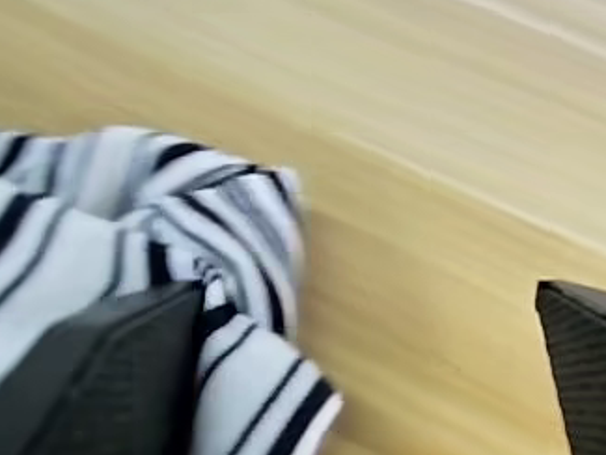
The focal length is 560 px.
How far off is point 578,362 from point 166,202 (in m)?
0.08

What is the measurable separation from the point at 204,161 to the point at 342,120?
0.06 m

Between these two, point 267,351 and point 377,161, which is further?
point 377,161

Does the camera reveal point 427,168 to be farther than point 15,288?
Yes

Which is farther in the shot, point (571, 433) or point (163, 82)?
point (163, 82)

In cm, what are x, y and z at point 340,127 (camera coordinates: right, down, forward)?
(1.1, -3.0, 17.2)

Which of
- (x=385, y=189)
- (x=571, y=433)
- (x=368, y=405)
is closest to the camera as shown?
(x=571, y=433)

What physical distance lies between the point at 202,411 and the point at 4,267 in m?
0.05

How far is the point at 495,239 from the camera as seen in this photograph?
0.15 metres

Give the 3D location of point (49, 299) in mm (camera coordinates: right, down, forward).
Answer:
(-44, 12, 99)

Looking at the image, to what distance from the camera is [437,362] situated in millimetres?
124

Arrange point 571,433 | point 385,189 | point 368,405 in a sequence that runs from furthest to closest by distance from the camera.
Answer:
1. point 385,189
2. point 368,405
3. point 571,433

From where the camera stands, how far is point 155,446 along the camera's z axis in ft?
0.26

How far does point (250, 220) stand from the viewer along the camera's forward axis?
11.4 cm

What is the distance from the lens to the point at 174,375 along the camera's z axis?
0.266 ft

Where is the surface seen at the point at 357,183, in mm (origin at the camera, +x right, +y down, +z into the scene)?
(15, -12, 158)

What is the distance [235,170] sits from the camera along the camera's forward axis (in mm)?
128

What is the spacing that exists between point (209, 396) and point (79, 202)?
58 mm

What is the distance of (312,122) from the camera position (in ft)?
0.56

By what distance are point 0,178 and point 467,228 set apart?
11.3 cm

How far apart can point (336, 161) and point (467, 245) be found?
4.4cm

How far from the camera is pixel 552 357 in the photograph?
0.09 meters

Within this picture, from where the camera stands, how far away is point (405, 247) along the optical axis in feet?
0.47
